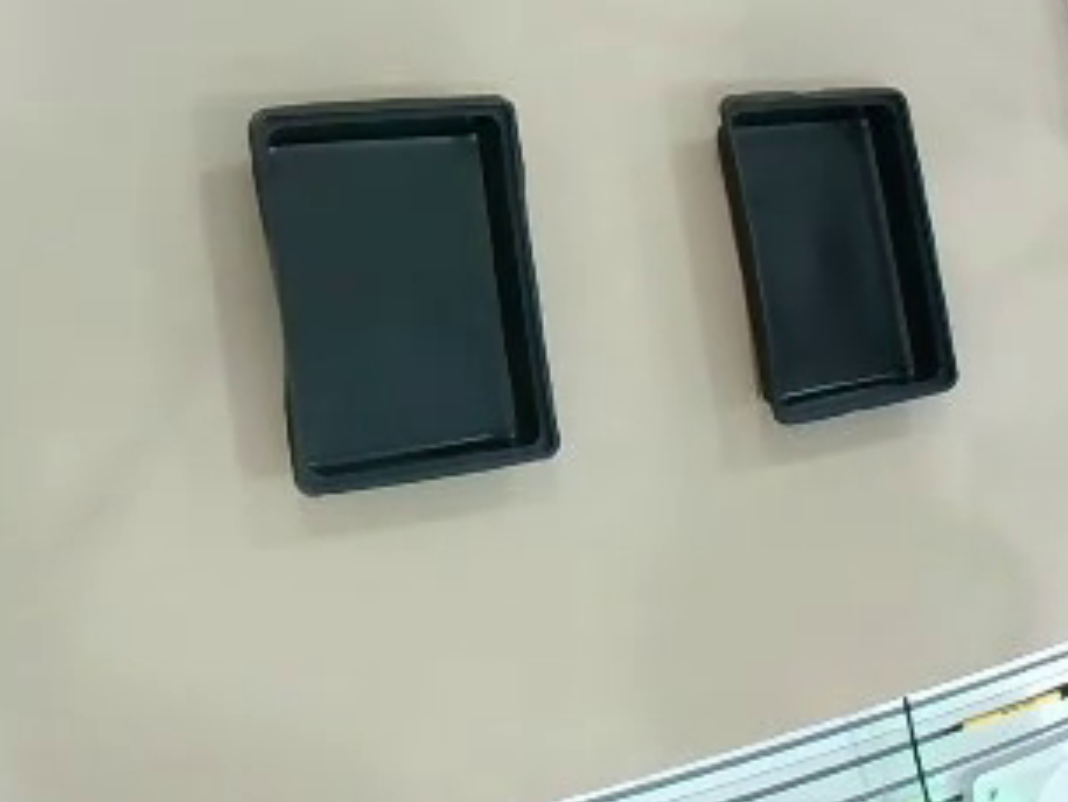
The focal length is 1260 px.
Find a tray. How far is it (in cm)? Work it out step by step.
Position in the image: (393, 211)
Edge pixels: (378, 102), (428, 477)
Apparent size = √((428 - 378)² + (477 - 102)²) = 378 px
Real size ≈ 19.0 cm
Distance = focal length · real size / apparent size = 1260 · 19.0 / 378 = 63.3 cm
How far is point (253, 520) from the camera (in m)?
0.615
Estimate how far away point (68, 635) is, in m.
0.579
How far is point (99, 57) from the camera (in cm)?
58.4
